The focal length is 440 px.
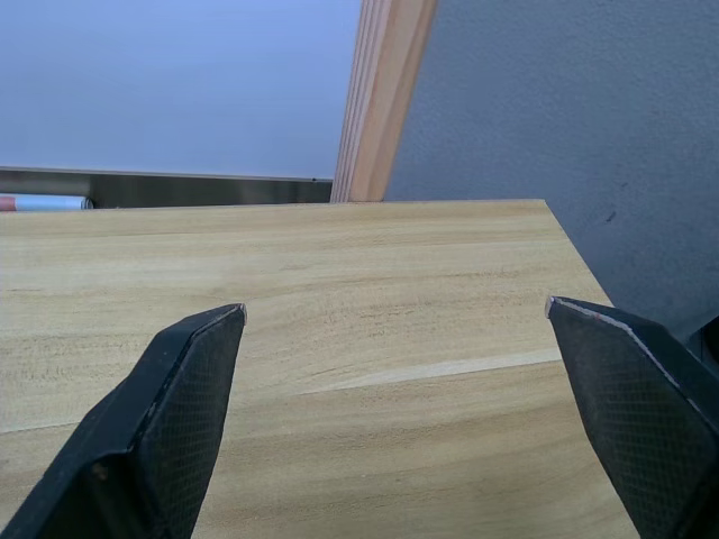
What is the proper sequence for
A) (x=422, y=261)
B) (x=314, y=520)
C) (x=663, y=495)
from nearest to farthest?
(x=663, y=495), (x=314, y=520), (x=422, y=261)

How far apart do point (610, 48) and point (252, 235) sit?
372mm

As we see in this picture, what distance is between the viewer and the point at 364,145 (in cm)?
27.0

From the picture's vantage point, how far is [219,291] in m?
0.191

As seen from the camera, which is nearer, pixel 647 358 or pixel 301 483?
pixel 647 358

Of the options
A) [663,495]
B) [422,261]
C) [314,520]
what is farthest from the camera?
[422,261]

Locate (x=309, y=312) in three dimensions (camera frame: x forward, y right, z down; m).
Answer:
(0.187, -0.021, 0.019)

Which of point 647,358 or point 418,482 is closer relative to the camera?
point 647,358

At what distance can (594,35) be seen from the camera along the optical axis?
377 mm

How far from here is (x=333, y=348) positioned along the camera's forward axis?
0.582 ft

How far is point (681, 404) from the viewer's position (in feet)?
0.209

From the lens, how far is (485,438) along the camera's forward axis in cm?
16.3

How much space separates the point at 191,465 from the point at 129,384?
0.018 m

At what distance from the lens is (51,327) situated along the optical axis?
0.173m

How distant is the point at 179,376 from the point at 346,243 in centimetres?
15.3

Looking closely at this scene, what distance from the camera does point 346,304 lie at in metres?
0.192

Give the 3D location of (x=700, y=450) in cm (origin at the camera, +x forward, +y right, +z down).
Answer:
(6.1, 4.8, 2.6)

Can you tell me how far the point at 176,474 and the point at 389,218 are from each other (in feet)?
0.599

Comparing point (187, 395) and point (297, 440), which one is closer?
point (187, 395)

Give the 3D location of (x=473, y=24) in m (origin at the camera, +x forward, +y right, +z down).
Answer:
(0.343, 0.089, -0.190)

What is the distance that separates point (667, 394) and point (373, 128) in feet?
0.758

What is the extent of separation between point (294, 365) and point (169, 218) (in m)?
0.104

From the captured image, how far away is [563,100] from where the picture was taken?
426 millimetres
